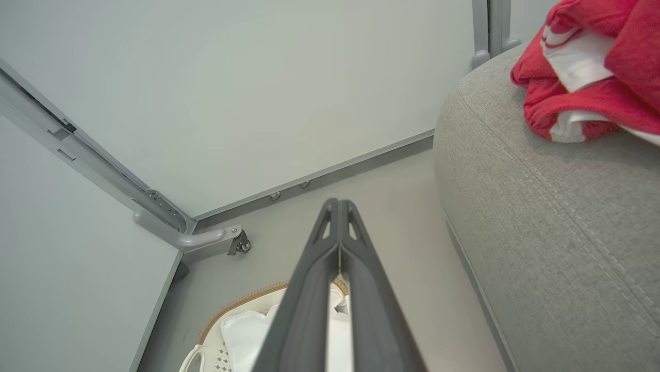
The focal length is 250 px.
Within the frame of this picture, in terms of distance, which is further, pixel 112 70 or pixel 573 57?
pixel 112 70

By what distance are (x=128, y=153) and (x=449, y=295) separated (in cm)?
84.7

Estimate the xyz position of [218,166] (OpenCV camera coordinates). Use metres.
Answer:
(-0.318, -0.054, 0.721)

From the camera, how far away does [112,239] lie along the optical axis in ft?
1.916

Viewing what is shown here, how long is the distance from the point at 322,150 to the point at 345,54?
25.2 cm

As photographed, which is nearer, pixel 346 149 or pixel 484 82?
pixel 484 82

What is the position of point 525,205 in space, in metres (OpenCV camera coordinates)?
(0.162, 0.016, 0.205)

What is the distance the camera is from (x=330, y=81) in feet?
1.900

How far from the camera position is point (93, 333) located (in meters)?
0.491

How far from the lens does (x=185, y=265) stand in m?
0.802

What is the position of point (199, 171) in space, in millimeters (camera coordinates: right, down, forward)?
(-378, -40, 730)

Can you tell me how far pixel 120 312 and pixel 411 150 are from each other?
2.776 ft

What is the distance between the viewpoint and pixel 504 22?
0.509m

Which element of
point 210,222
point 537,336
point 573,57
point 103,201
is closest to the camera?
point 573,57

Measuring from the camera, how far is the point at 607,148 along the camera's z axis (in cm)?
17.1

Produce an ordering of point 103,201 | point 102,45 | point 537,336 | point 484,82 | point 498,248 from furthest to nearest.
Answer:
point 103,201
point 102,45
point 484,82
point 498,248
point 537,336

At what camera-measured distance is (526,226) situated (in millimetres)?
202

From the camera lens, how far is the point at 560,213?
0.587 ft

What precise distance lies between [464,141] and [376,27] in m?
0.354

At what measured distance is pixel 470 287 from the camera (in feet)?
1.495

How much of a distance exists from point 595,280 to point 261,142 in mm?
654

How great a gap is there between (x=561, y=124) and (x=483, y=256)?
0.156m
